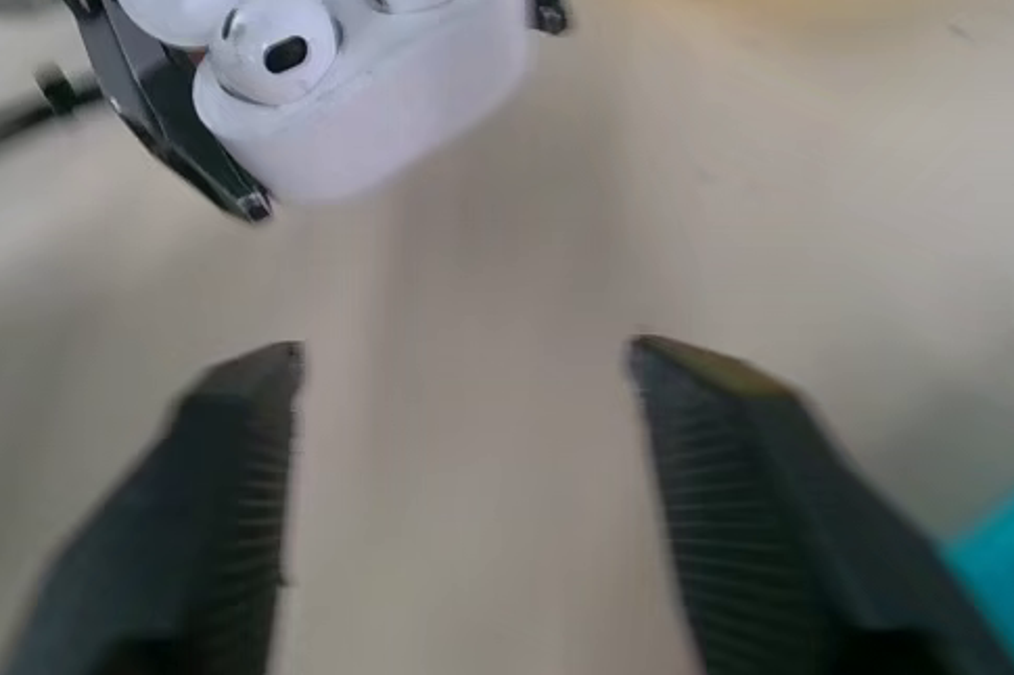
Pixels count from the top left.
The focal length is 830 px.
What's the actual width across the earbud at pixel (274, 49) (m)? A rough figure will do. 0.02 m
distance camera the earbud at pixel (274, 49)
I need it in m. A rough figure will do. 0.12 m
